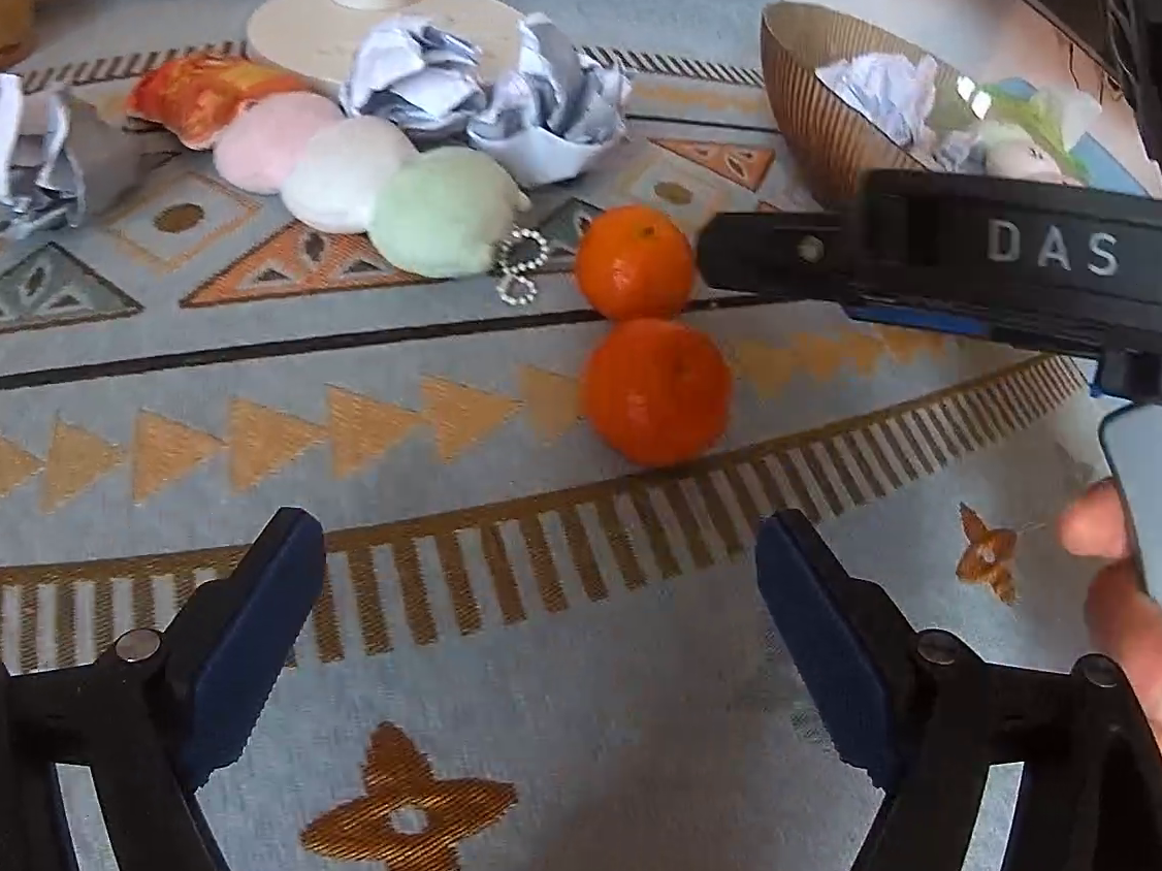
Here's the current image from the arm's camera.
Taking image rows numbered from the top, is the row of the pastel plush near <448, 206> minus the row of the white desk lamp positive or negative? Return JSON.

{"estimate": "positive"}

Moving the white desk lamp and the pastel plush near <448, 206> only sideways so that one eclipses the other as seen from the camera, which gets eclipsed, the pastel plush near <448, 206> or the white desk lamp? Return JSON.

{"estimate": "the white desk lamp"}

If a robot asked for the item further right, in the camera's view, chose wrongly, which did it take, the pastel plush near <448, 206> or the orange plush near <190, 95>? Return JSON.

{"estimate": "the orange plush"}

Which has less clearance from the photo's bottom edge, the pastel plush near <448, 206> or the white desk lamp? Return JSON.

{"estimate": "the pastel plush"}

From the camera's view, which of left or right makes the statement 'the orange plush near <190, 95> lies to the ___ of the pastel plush near <448, 206>' untrue? Return JSON.

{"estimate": "right"}

